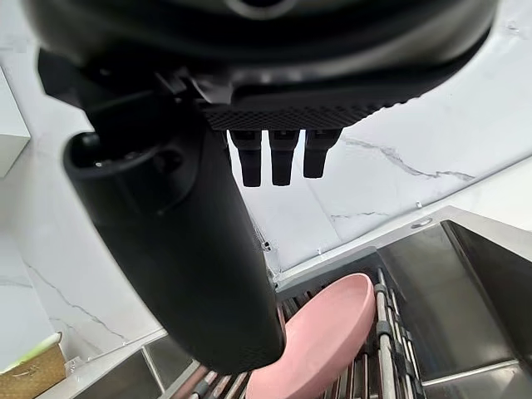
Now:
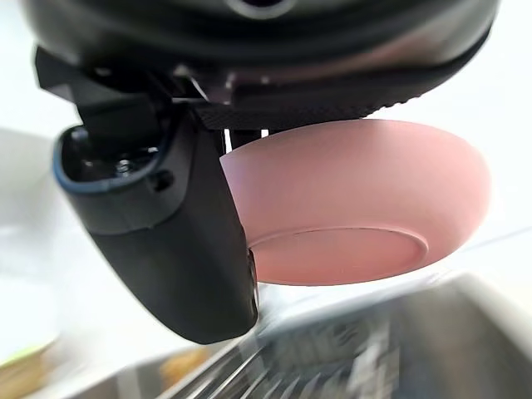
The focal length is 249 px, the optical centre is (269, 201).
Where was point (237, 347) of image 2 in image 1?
hidden
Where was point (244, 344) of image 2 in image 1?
hidden
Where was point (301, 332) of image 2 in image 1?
[304, 292]
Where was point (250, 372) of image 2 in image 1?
hidden
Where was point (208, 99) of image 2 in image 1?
on the gripper
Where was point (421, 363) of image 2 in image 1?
[413, 301]
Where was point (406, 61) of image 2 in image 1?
on the gripper
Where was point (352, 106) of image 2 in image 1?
on the gripper
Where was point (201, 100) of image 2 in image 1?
on the gripper
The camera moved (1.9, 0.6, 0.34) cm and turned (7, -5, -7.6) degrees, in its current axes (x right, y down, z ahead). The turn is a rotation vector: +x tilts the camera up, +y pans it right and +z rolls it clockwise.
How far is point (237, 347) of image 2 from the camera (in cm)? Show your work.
In image 1: hidden, so can't triangulate
Estimated depth ≈ 42.8 cm
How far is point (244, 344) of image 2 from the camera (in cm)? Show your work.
In image 1: hidden, so can't triangulate
Estimated depth ≈ 42.3 cm
